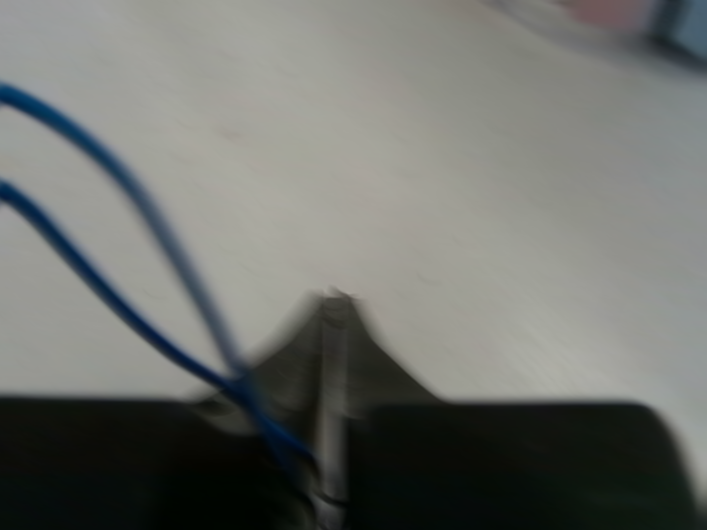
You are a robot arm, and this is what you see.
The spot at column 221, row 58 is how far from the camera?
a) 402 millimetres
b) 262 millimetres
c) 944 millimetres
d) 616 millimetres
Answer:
b) 262 millimetres
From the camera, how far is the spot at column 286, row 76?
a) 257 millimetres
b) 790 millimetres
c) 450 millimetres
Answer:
a) 257 millimetres
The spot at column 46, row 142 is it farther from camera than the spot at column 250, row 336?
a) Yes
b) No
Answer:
a) Yes
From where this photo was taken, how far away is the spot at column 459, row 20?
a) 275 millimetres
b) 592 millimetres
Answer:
a) 275 millimetres
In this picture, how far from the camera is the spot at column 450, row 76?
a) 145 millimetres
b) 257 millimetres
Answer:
b) 257 millimetres
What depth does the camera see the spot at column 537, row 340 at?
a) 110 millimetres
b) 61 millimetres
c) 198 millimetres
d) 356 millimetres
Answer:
c) 198 millimetres
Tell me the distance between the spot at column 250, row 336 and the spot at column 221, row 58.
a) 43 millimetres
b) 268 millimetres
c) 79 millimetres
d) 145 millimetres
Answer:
d) 145 millimetres
